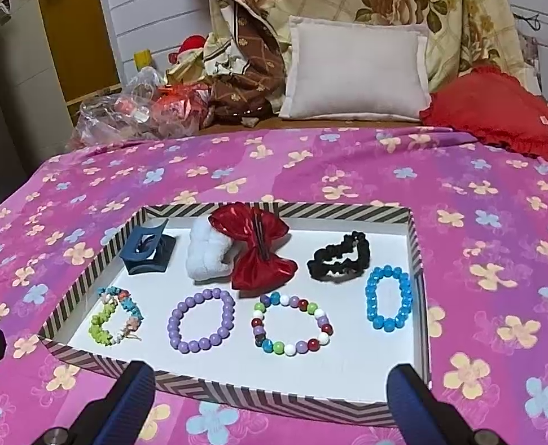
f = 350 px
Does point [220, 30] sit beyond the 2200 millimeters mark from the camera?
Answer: no
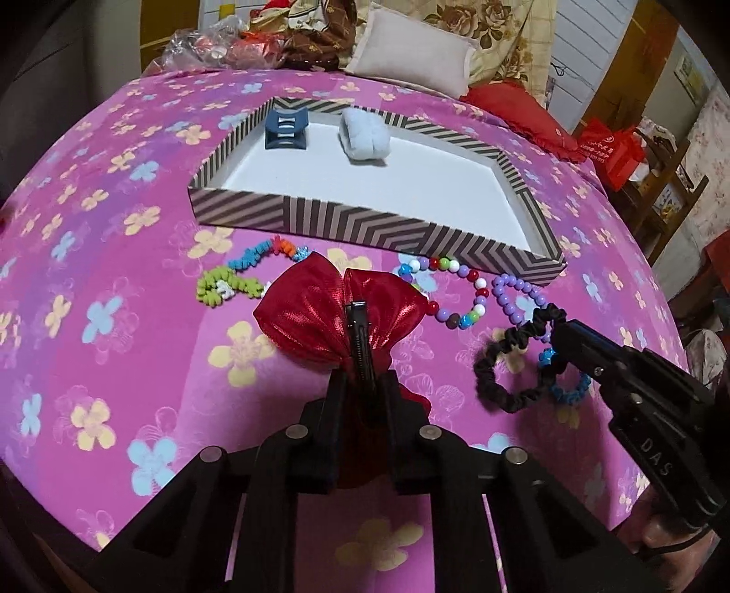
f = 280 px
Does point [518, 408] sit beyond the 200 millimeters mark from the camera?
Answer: no
